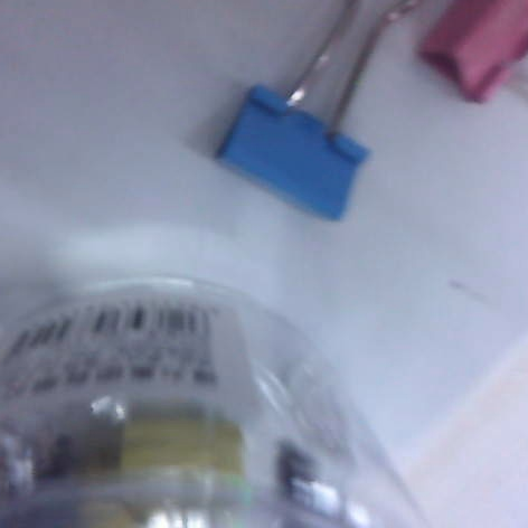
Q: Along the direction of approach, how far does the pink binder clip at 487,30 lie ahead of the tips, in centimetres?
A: ~3.4 cm
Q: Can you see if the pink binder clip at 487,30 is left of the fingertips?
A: no
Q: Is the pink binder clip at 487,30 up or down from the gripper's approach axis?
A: up
